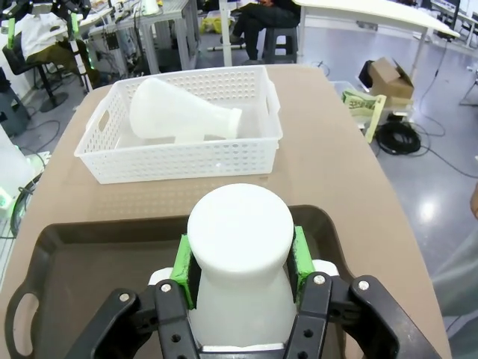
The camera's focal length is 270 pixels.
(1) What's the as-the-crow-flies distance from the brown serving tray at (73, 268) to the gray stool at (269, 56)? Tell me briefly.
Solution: Around 255.4 cm.
